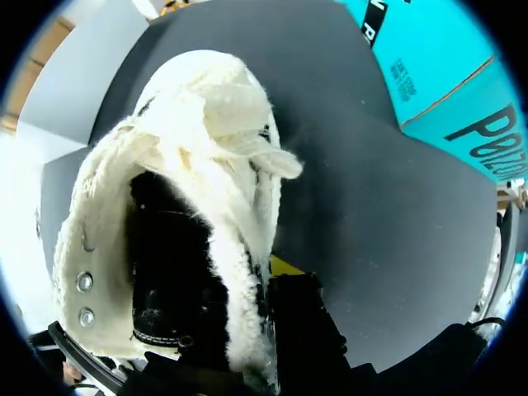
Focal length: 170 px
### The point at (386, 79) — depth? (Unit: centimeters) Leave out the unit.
12.2

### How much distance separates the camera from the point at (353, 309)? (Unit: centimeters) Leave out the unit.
11.6

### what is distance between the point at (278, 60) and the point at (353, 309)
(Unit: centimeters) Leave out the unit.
24.6

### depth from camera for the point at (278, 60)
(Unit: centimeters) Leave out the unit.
13.5

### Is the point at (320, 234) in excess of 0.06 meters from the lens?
Yes.

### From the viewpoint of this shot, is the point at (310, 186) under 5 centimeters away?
No.

